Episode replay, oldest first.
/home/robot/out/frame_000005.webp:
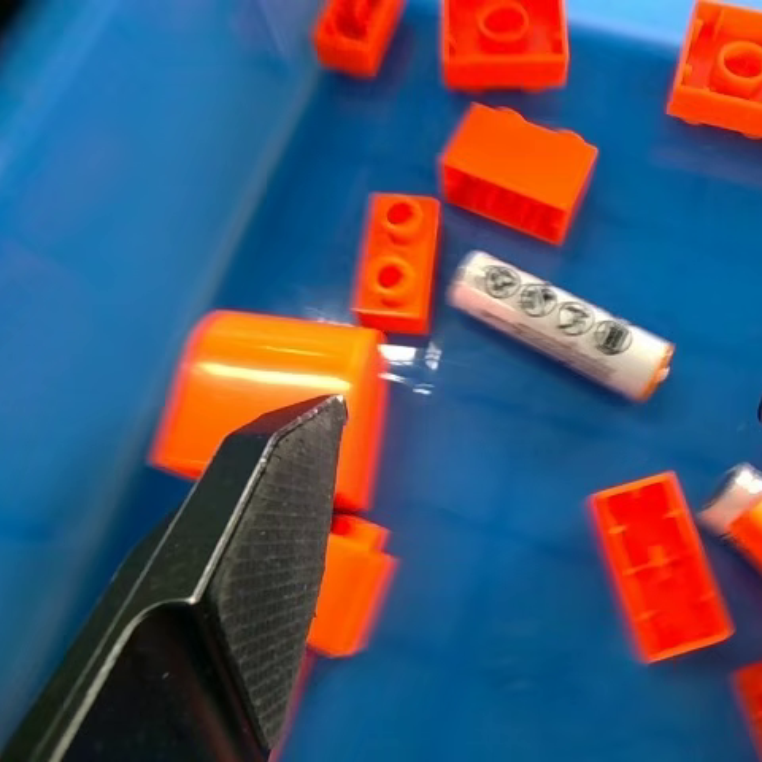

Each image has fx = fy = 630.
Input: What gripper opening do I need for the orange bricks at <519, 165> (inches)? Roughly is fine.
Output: 1 in
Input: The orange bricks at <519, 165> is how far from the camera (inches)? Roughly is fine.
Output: 6 in
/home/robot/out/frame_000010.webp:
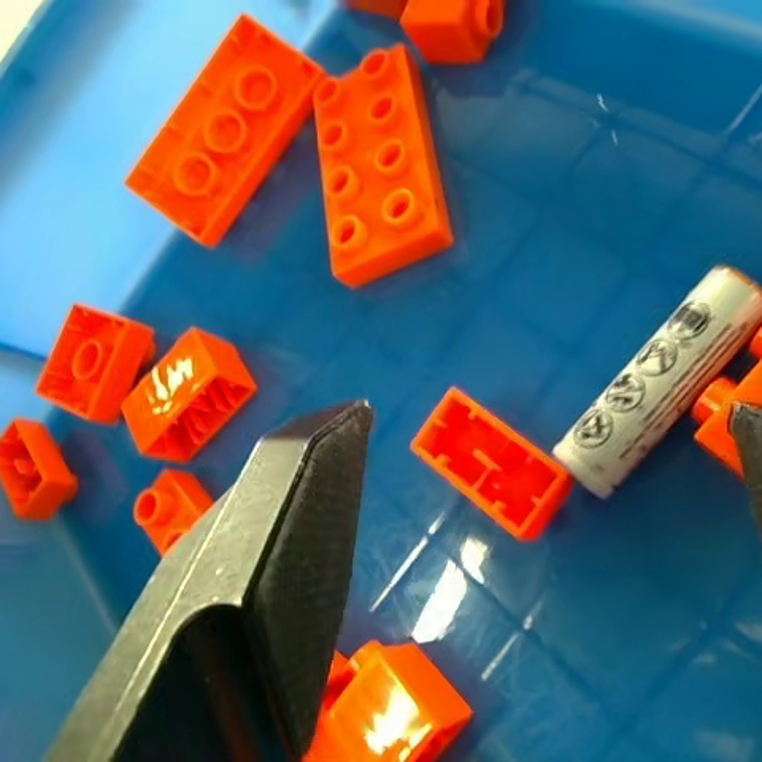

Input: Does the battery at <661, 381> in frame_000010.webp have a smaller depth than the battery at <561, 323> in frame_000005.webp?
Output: Yes
